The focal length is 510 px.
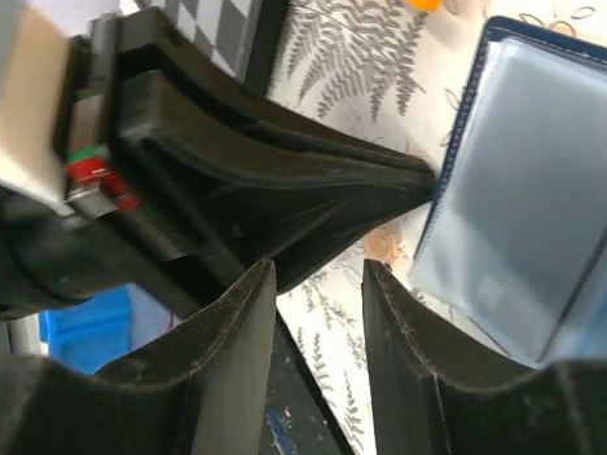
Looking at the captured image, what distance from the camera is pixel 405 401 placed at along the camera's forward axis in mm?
77

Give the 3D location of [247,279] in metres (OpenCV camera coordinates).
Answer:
(-0.013, 0.013, 0.124)

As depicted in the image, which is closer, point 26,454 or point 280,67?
point 26,454

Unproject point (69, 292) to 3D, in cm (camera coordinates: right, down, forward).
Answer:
(-7.8, 2.2, 17.2)

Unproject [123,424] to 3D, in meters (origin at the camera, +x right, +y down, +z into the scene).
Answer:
(-0.017, 0.018, 0.048)

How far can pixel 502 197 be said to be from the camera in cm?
16.4

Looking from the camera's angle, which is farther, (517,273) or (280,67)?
(280,67)

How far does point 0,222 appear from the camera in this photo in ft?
0.520

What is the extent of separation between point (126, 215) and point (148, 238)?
0.039 feet

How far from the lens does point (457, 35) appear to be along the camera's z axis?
18.2 cm

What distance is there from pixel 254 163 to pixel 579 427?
12.8 cm

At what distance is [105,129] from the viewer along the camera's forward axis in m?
0.125

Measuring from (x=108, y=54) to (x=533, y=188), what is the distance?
0.430ft

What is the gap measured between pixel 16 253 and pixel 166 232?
2.06 inches

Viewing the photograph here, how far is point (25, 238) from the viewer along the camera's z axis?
0.158 meters

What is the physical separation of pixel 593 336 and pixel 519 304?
0.025 metres

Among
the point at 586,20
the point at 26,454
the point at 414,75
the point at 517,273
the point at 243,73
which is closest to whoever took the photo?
the point at 26,454

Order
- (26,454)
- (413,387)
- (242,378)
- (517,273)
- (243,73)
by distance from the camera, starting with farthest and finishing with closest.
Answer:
(243,73) → (517,273) → (242,378) → (413,387) → (26,454)

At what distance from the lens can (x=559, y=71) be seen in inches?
5.50

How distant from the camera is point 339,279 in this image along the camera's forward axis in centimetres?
27.2

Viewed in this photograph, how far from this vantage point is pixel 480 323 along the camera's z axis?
0.598 ft

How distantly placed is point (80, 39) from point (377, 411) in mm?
133

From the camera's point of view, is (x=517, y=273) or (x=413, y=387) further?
(x=517, y=273)
